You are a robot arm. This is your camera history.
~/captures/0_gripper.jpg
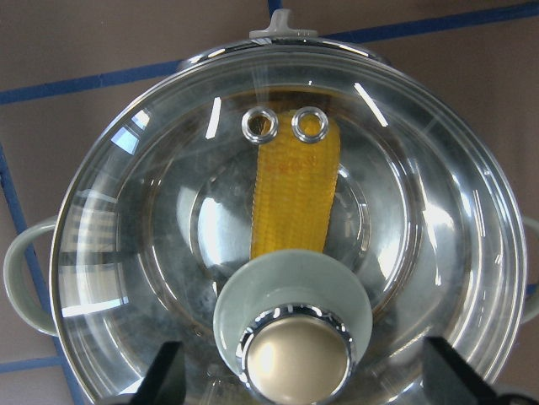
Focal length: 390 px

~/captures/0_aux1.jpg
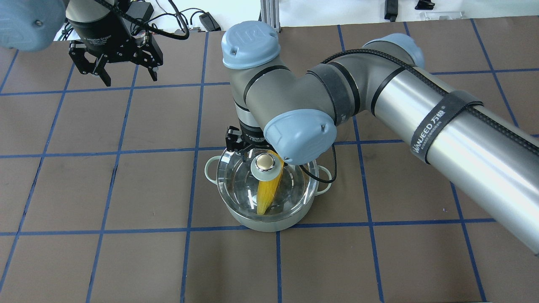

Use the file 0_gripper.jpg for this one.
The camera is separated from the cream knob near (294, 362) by 13.9 centimeters.
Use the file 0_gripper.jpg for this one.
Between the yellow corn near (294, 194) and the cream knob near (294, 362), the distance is 10.9 centimeters.
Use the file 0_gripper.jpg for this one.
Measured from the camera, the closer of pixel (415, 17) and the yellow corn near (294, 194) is the yellow corn near (294, 194).
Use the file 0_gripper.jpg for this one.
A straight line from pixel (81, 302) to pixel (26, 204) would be 16.3 centimeters long.
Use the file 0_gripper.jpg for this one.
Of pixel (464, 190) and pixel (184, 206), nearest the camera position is pixel (464, 190).
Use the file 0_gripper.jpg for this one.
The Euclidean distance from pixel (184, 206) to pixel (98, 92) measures 12.1 centimeters.
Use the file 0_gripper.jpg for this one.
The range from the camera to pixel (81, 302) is 21.0 centimeters.
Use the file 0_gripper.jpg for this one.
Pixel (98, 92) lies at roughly 30.2 centimeters from the camera.
